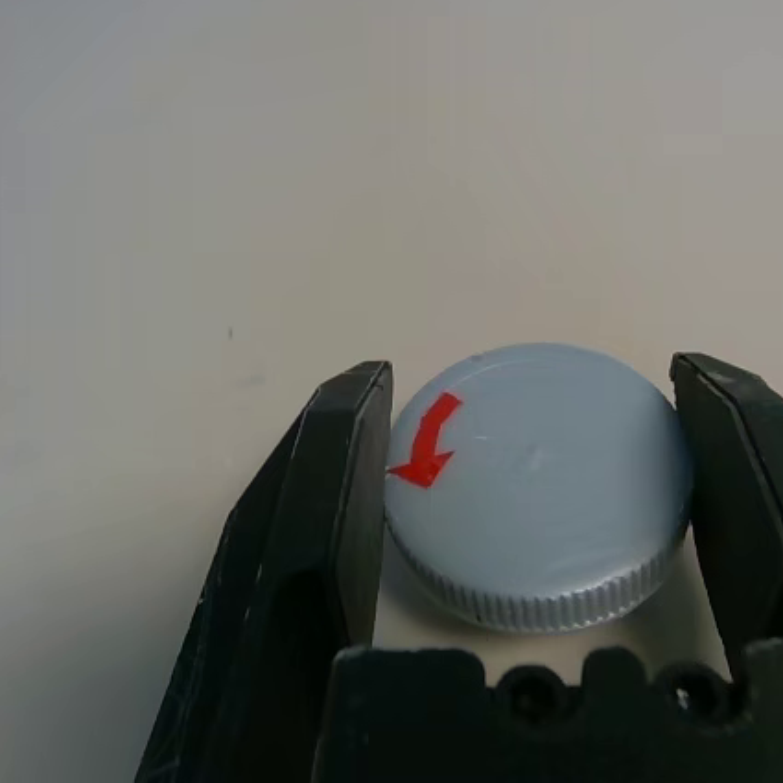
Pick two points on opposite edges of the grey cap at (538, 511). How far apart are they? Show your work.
True span: about 4.7 cm
Edge pixels: (538, 343), (538, 632)
Span in pixels = 632 - 343 = 289 px
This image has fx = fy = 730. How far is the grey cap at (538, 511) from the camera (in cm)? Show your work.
Depth = focal length * true span / span in pixels = 730 * 4.7 / 289 = 11.9 cm
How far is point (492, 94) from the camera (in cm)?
22.1
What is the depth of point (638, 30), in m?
0.236
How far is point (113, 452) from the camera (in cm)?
15.2
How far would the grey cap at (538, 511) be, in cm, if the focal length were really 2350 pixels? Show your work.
Depth = focal length * true span / span in pixels = 2350 * 4.7 / 289 = 38.2 cm
